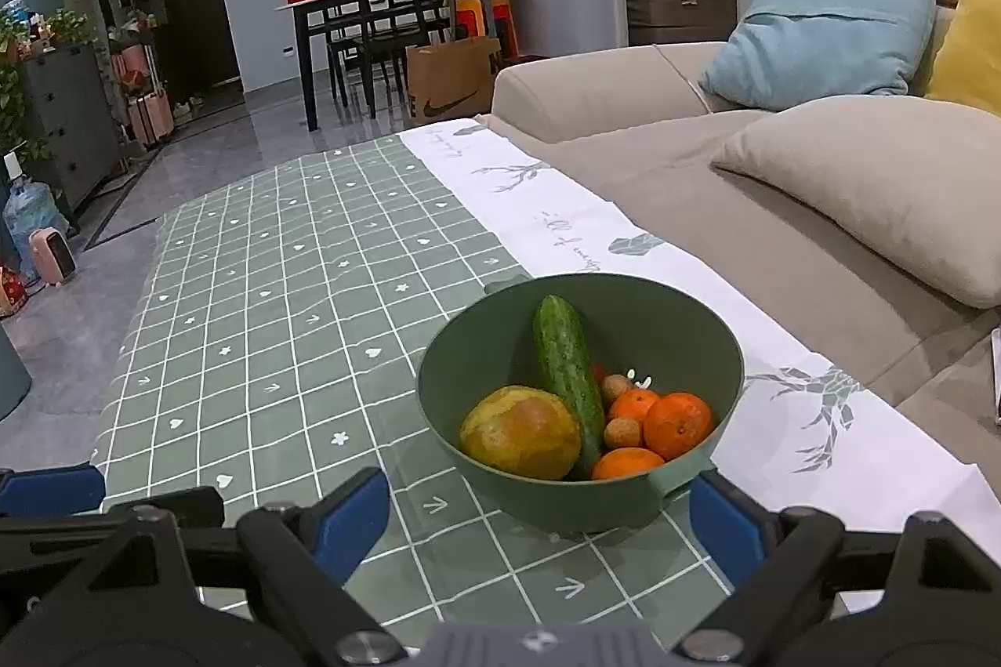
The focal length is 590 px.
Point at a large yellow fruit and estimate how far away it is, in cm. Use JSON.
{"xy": [521, 431], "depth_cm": 30.7}
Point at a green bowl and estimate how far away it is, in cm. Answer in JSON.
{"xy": [639, 324], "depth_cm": 42.3}
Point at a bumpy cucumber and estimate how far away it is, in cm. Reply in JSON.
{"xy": [556, 321], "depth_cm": 40.3}
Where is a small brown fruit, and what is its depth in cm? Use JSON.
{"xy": [621, 431], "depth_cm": 34.6}
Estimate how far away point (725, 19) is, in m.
3.253
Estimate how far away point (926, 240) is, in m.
0.460
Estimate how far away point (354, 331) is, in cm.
53.7
